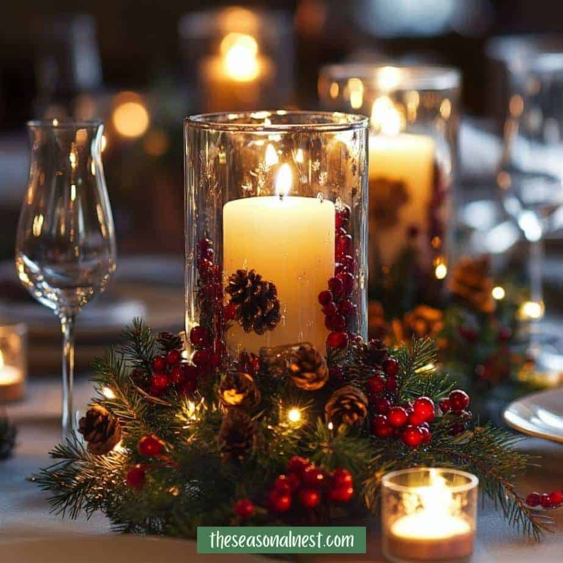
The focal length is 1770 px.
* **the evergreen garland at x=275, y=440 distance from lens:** 111.1 centimeters
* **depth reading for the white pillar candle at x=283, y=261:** 115.8 centimeters
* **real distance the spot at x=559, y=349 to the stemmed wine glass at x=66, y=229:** 56.9 centimeters
